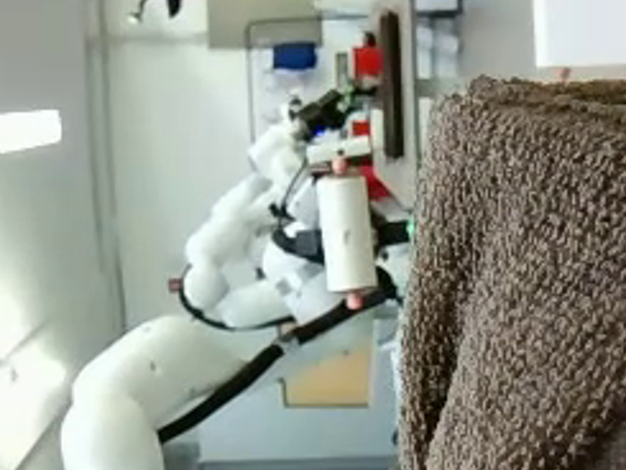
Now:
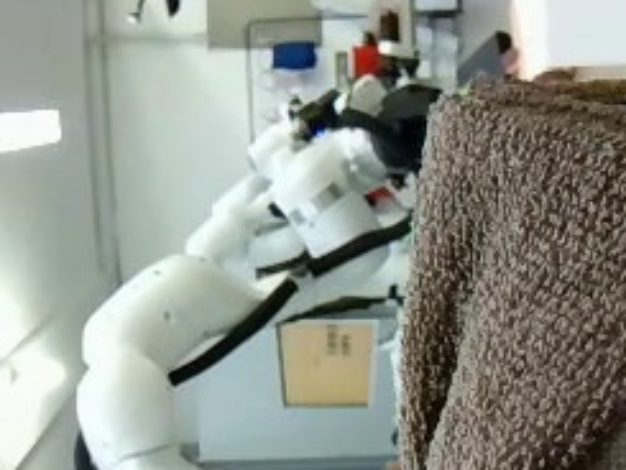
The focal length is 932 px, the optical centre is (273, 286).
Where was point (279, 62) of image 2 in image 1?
[280, 63]
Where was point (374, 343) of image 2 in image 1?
[374, 343]
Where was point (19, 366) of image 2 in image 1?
[18, 366]
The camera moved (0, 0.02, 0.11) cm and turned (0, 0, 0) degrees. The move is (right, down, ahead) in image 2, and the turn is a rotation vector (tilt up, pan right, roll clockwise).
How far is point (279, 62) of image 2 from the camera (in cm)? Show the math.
Match in image 1: (280, 63)
Lens distortion: small
Without the rotation = (280, 63) rotated by (0, 0, 0) degrees = (280, 63)
Disparity in x = 280 - 279 = 1 px, too small to triangulate
Estimated depth: about 522.1 cm
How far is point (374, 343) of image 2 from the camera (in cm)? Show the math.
Match in image 1: (374, 343)
Lens distortion: small
Without the rotation = (374, 343) rotated by (0, 0, 0) degrees = (374, 343)
Disparity in x = 374 - 374 = 0 px, too small to triangulate
Estimated depth: about 323.3 cm
